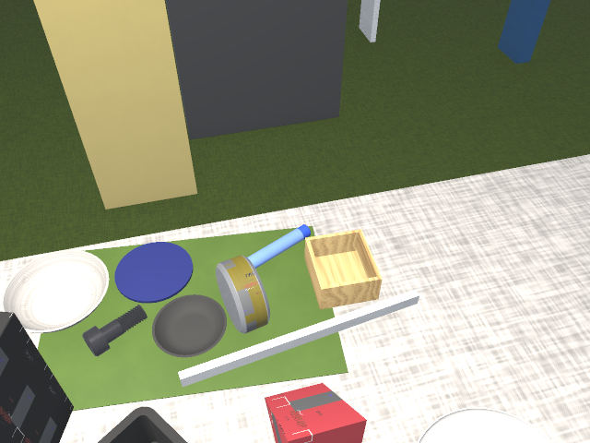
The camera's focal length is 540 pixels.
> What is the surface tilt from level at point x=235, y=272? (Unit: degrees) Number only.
1
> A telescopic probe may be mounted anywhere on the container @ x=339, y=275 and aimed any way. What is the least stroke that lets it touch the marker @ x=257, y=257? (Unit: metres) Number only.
0.023
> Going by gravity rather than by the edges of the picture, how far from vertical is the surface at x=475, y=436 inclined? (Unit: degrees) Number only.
90
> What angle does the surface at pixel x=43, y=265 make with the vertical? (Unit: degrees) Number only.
35
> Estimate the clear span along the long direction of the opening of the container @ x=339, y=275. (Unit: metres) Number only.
0.074
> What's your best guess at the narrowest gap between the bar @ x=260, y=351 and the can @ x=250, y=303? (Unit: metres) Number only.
0.016
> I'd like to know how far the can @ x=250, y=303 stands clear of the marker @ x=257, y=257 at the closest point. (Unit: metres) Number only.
0.019
